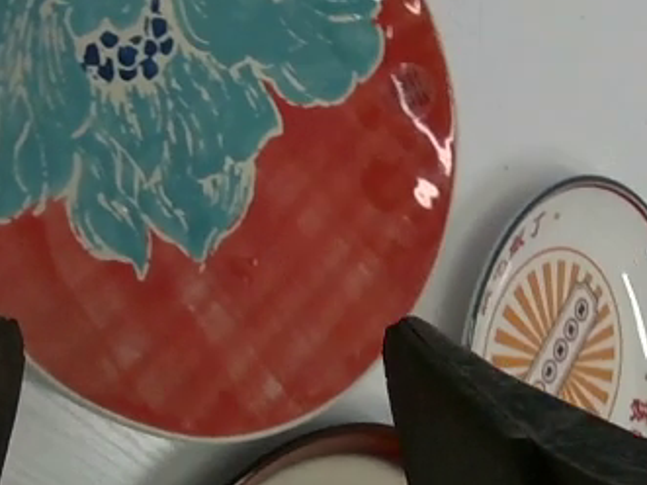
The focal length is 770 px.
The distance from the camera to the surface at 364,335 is 12.2 inches.
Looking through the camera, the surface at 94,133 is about 9.7 inches away.
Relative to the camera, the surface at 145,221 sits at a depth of 10.2 inches.
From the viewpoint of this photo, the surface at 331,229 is 12.2 inches away.
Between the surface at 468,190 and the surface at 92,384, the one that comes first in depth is the surface at 92,384.
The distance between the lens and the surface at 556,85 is 16.8 inches.
